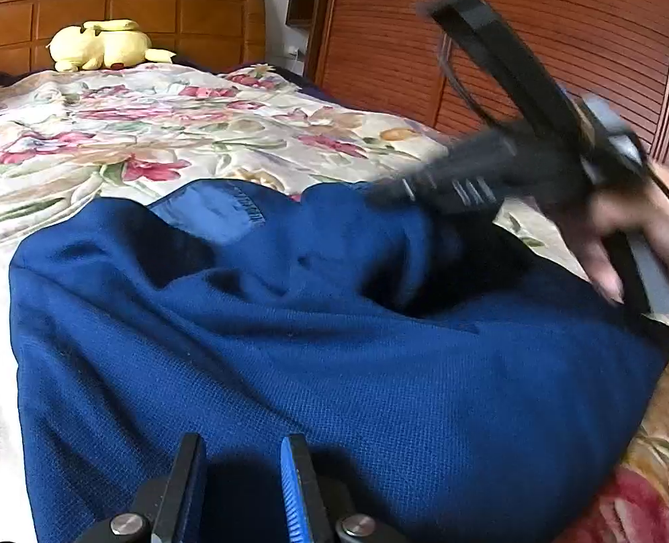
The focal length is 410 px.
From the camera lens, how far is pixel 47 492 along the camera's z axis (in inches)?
3.43

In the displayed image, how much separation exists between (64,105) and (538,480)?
1.14 m

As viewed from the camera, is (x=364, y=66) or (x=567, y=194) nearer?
(x=567, y=194)

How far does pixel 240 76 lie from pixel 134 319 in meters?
1.56

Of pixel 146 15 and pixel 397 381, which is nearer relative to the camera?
pixel 397 381

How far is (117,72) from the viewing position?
1.17 meters

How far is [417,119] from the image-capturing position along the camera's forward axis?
122.0cm

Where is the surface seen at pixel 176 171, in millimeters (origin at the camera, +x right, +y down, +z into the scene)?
(-186, -128, 474)

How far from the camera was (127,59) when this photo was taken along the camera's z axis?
47.52 inches

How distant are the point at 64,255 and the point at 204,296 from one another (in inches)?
3.79

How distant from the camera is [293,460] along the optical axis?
0.10m

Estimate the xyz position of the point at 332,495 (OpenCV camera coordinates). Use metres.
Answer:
(0.001, 0.052, 0.088)

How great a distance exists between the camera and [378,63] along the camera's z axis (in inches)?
51.80

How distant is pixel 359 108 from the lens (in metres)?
1.43

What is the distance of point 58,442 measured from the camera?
0.342ft

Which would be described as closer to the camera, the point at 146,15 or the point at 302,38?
the point at 146,15

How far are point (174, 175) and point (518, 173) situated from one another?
41.1 centimetres

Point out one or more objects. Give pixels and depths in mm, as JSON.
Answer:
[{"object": "yellow plush", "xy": [104, 46], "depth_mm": 1146}]
